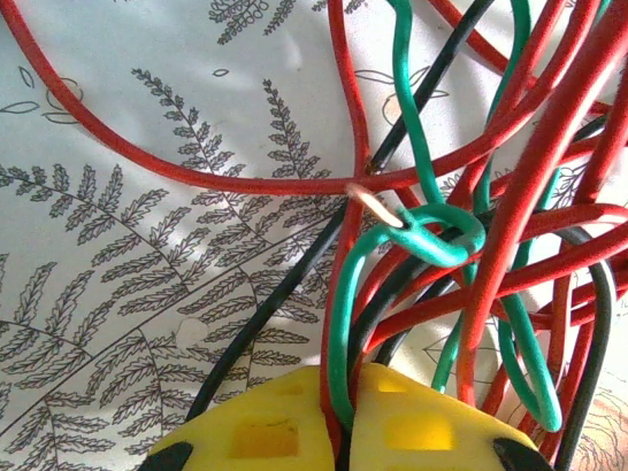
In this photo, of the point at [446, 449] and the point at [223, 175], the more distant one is the point at [223, 175].
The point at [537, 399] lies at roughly 8.3 centimetres from the camera.
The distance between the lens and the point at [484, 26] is 10.1 centimetres.
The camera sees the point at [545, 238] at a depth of 10.0 centimetres.
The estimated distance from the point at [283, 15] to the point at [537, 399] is 9.6 centimetres.
